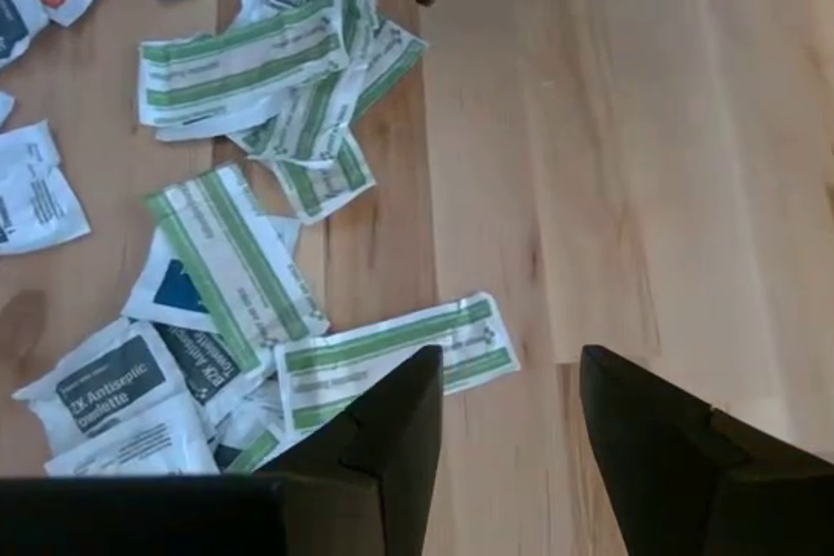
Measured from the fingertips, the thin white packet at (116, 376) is 0.15 m away.
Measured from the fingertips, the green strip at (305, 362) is 0.11 m away.
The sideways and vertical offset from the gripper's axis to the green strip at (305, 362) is 0.07 m left and 0.04 m down.
